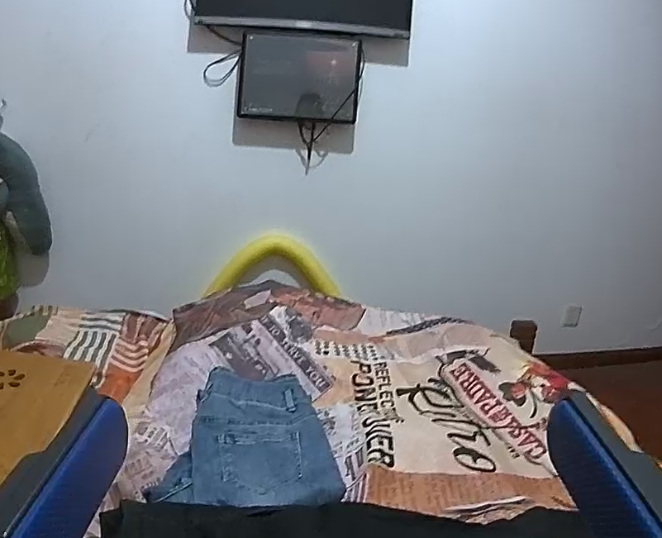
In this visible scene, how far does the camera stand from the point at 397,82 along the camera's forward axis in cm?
166.8

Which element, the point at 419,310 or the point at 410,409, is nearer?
the point at 410,409

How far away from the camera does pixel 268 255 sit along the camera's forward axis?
1774mm

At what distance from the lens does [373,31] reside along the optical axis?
154.6 centimetres

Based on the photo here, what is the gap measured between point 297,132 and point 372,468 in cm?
130.6

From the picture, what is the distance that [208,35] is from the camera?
1.55 m

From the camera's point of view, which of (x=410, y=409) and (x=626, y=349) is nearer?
(x=410, y=409)

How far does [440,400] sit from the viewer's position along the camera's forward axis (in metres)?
0.82

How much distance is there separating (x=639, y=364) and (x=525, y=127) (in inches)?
50.72

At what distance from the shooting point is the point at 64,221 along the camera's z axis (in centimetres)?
167.1

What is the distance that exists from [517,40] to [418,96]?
1.500 feet

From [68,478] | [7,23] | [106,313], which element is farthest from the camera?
[7,23]

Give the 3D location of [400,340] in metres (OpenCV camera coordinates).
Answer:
(0.136, 0.140, 0.988)

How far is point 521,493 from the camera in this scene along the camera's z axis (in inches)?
23.19

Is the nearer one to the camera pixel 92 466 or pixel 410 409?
pixel 92 466

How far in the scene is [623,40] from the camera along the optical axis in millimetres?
1695

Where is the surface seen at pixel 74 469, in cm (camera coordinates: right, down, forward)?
(-5.0, 4.0, 8.5)

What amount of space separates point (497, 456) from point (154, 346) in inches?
28.40

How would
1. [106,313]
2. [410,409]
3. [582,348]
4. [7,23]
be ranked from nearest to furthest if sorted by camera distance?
[410,409]
[106,313]
[7,23]
[582,348]

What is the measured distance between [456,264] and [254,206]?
2.572ft

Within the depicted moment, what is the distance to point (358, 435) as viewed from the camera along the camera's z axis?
2.296 feet

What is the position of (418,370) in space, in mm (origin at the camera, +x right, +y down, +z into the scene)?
(159, 185, 901)

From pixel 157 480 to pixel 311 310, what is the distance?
527mm
